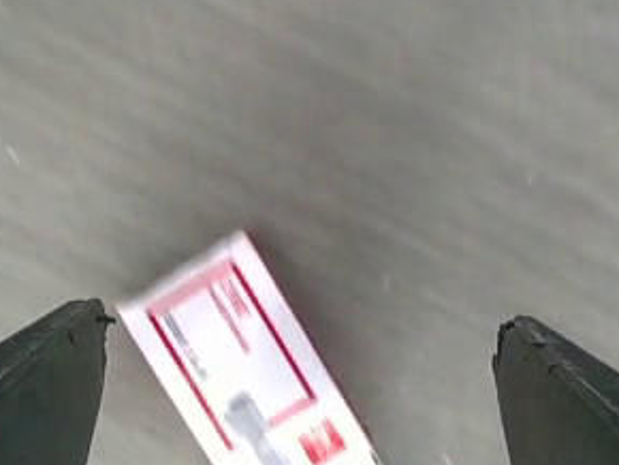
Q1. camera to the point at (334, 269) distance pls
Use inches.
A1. 9 in.

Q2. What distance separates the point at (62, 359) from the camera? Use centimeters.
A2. 13 cm.

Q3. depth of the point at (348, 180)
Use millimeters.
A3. 228 mm.

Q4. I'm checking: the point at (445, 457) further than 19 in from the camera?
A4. Nope.

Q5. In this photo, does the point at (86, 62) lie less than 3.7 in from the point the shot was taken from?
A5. Nope.

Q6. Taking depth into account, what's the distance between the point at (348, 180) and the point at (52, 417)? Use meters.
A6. 0.12 m.

